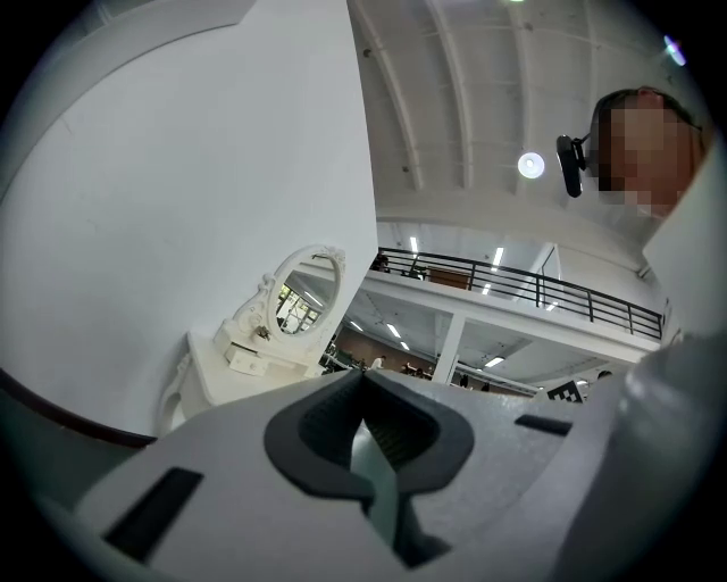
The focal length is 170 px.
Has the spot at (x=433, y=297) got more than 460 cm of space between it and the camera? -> No
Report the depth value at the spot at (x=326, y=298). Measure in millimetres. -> 1311 mm from the camera.
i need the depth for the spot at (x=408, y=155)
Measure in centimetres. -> 395.2 cm or so.
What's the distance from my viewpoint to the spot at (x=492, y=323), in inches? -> Close to 97.2 in.
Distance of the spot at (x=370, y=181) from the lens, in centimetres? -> Estimated at 135.3 cm.
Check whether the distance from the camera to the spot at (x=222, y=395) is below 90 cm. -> Yes
